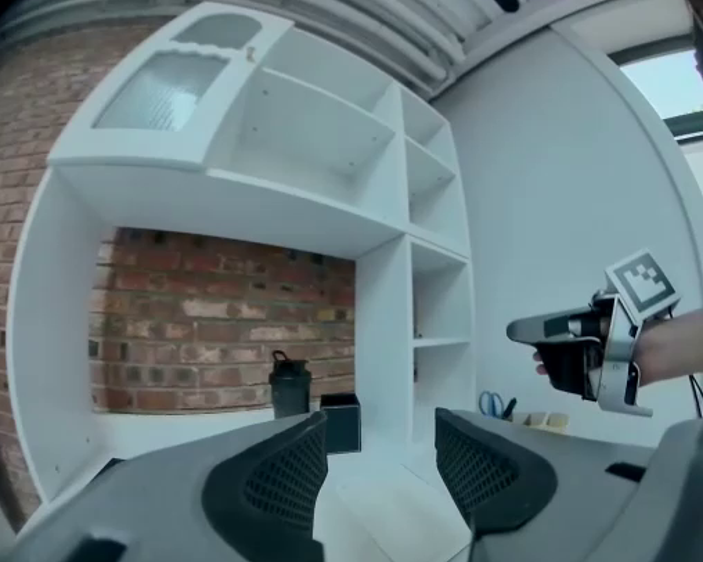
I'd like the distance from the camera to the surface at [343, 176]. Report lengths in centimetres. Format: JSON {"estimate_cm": 69.3}
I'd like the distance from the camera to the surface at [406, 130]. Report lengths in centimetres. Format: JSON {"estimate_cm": 77.9}
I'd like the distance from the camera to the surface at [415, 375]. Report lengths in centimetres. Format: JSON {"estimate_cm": 68.9}
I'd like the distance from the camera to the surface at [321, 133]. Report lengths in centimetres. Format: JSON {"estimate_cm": 53.4}
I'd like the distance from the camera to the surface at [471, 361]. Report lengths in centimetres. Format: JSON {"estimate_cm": 51.3}
